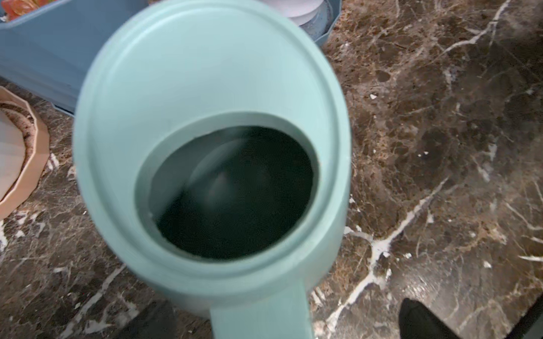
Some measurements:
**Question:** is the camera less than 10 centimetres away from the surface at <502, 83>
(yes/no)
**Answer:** no

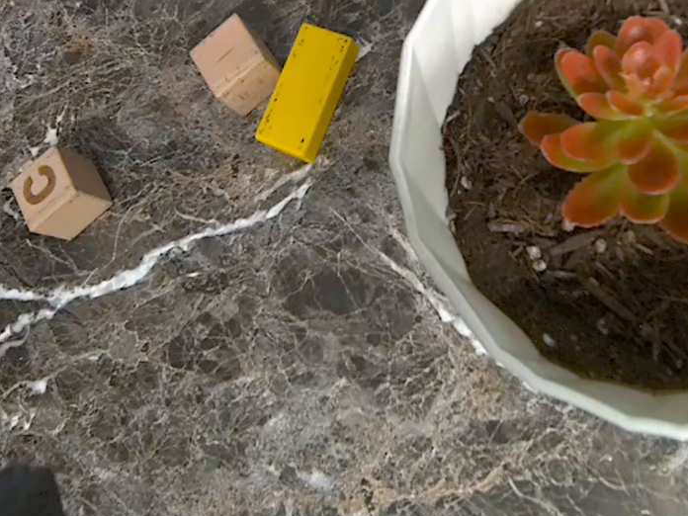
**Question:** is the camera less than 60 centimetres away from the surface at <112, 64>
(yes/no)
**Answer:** yes

